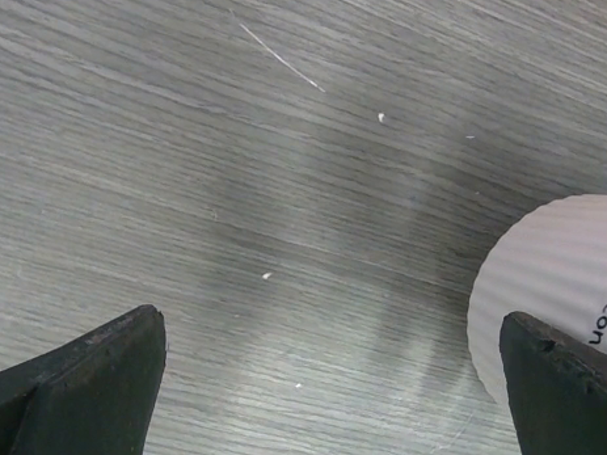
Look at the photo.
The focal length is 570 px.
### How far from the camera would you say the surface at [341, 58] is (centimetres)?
approximately 20.8 centimetres

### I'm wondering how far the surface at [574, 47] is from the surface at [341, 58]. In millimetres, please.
approximately 95 millimetres

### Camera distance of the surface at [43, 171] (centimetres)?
approximately 19.9 centimetres

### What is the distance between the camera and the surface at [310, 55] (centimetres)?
approximately 20.7 centimetres

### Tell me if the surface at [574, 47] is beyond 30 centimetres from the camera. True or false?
false

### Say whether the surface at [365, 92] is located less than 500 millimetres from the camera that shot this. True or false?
true

